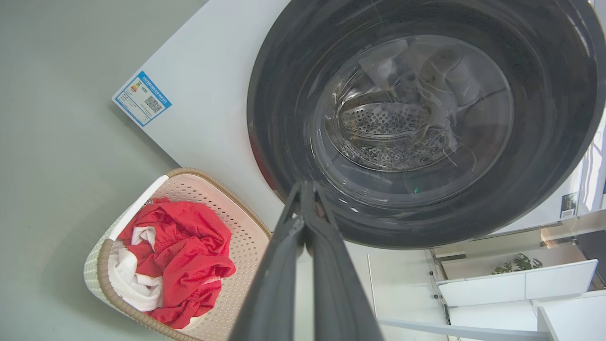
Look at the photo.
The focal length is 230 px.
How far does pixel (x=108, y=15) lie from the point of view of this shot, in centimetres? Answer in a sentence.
Along the camera's viewing axis, pixel (x=108, y=15) is 49.1 cm out.
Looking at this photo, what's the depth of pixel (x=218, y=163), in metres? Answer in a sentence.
The z-distance from the camera to pixel (x=218, y=163) is 0.481 m.
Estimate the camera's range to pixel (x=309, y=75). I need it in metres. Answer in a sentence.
Looking through the camera, pixel (x=309, y=75) is about 0.327 m away.
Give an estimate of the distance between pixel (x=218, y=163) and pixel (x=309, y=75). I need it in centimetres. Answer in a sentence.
The distance of pixel (x=218, y=163) from pixel (x=309, y=75) is about 26.5 cm.
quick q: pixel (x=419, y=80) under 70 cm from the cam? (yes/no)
Yes.
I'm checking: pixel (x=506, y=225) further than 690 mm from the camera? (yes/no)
No.
